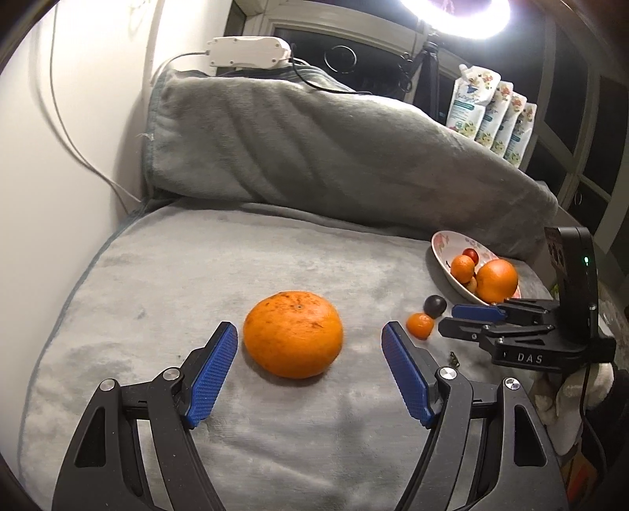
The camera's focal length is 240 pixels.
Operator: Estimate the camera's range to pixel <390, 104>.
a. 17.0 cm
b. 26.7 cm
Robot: b
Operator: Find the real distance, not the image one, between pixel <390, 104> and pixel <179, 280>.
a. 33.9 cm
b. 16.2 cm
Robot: a
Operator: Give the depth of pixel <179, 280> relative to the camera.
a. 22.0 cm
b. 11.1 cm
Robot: a
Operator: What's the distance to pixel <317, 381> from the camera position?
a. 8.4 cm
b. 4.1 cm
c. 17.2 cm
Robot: c
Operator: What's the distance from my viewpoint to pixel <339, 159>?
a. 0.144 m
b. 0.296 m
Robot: b
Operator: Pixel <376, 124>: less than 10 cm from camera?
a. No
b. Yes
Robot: a
